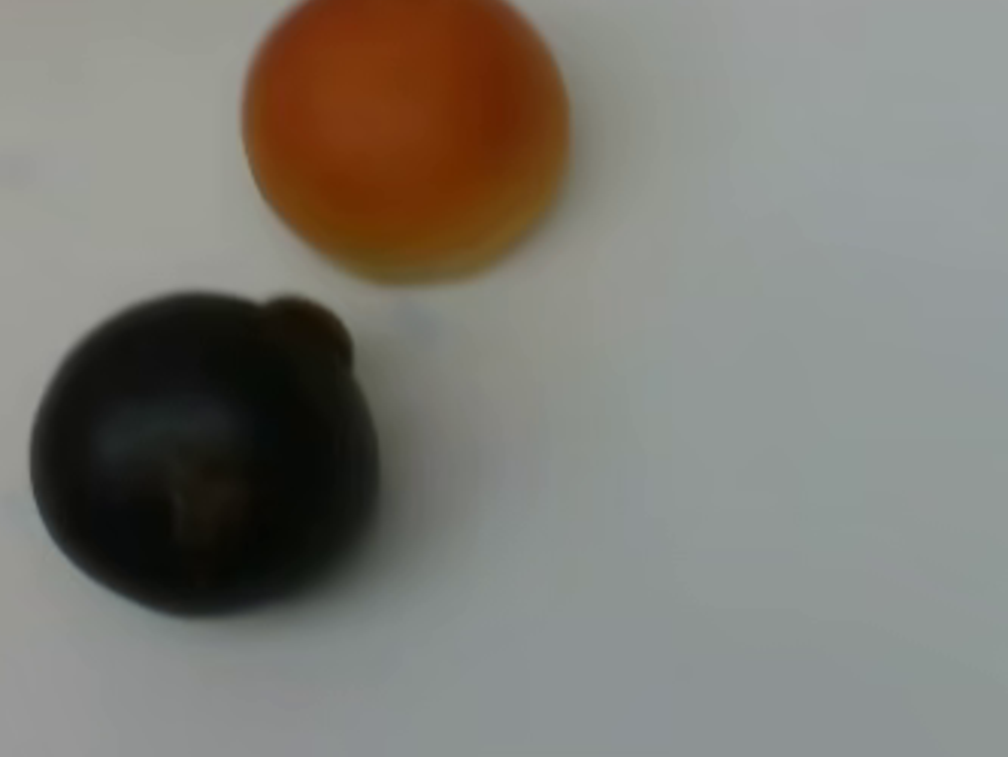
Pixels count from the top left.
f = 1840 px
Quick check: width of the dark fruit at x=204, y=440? 6.1cm
